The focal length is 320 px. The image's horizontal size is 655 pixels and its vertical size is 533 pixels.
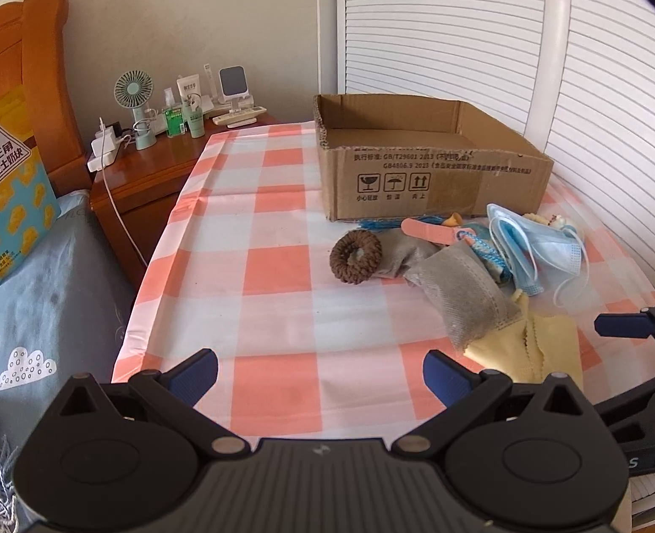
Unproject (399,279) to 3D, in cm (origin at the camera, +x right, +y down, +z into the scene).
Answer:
(5.8, 1.1, 25.0)

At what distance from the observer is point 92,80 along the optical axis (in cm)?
59.6

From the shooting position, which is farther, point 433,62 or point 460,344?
point 433,62

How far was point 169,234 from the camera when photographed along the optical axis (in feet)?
1.006

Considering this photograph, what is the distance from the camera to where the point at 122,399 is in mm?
75

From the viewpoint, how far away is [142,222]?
58.3 centimetres

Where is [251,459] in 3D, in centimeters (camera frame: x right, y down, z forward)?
(-1.5, 3.8, 5.3)

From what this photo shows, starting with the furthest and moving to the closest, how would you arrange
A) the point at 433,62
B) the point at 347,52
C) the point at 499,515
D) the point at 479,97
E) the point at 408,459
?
1. the point at 347,52
2. the point at 433,62
3. the point at 479,97
4. the point at 408,459
5. the point at 499,515

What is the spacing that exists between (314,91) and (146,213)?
753mm

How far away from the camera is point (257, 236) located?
0.294 m

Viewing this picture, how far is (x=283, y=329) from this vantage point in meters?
0.218

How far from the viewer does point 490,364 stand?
179 millimetres

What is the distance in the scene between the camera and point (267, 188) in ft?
1.173

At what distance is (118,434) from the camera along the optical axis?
2.04 inches

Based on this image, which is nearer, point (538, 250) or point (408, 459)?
point (408, 459)

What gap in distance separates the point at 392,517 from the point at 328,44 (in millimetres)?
1173

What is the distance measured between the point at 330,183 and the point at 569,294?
246mm

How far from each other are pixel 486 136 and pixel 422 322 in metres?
0.339

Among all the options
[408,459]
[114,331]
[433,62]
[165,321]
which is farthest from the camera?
[433,62]

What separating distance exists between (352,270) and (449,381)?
0.130 metres

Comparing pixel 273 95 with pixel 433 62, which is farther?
pixel 273 95

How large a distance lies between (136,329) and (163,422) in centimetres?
18.5

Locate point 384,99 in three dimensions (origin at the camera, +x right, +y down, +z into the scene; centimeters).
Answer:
(9.0, -26.1, 44.1)
